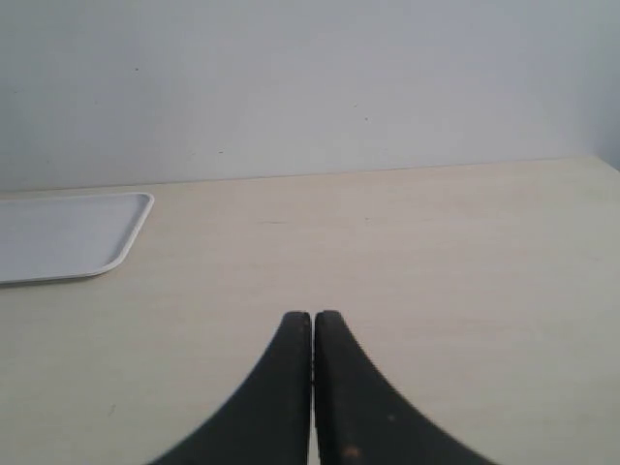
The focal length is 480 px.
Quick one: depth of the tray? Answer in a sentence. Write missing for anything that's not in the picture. It's about 567 millimetres away.
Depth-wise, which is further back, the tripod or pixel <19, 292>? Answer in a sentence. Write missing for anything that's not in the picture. missing
